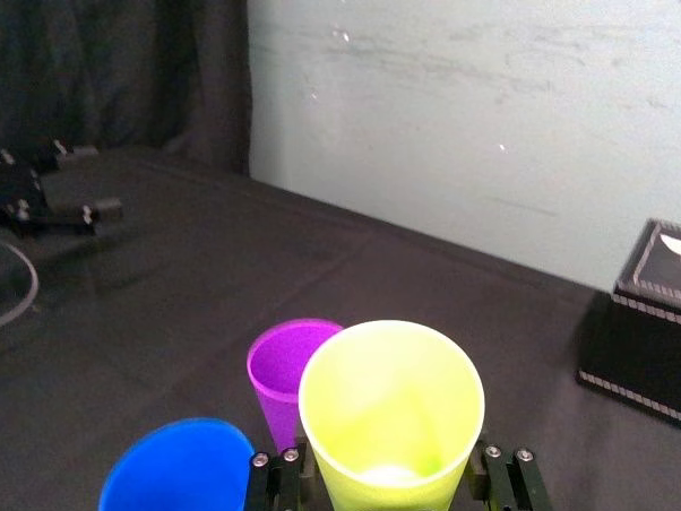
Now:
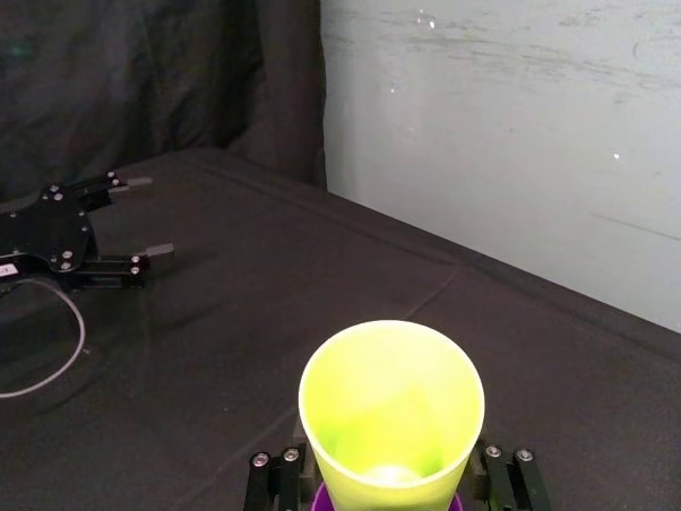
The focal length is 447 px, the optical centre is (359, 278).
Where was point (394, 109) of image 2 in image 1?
[316, 112]
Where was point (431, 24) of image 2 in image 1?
[345, 37]
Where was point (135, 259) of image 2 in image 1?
[87, 210]
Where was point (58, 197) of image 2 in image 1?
[9, 160]
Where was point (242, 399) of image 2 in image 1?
[186, 334]
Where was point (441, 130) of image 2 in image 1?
[359, 130]
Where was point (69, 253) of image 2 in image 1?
[25, 203]
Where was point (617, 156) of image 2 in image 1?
[501, 147]
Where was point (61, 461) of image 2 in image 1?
[20, 389]
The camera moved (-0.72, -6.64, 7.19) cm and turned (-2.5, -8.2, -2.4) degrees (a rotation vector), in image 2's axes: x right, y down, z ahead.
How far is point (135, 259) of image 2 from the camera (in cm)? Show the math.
In image 1: (87, 210)
Lens distortion: small
Corrected for the turn = (87, 210) rotated by (2.5, 8.2, 2.4) degrees = (170, 186)
Disparity in y = 186 − 259 = -73 px
Pixels from centre = 186 − 278 = -92 px
Depth = (focal length × move down − pixels from centre × move ahead) ÷ disparity = (447 × (-6.64) − (-92) × 7.19) ÷ (-73) = (-2968.08 − (-661.48)) ÷ (-73) = -2306.6 ÷ (-73) = 31.6 cm
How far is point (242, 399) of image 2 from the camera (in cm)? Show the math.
In image 1: (186, 334)
Lens distortion: small
Corrected for the turn = (186, 334) rotated by (2.5, 8.2, 2.4) degrees = (255, 307)
Disparity in y = 307 − 399 = -92 px
Pixels from centre = 307 − 278 = 29 px
Depth = (focal length × move down − pixels from centre × move ahead) ÷ disparity = (447 × (-6.64) − 29 × 7.19) ÷ (-92) = (-2968.08 − 208.51) ÷ (-92) = -3176.59 ÷ (-92) = 34.5 cm
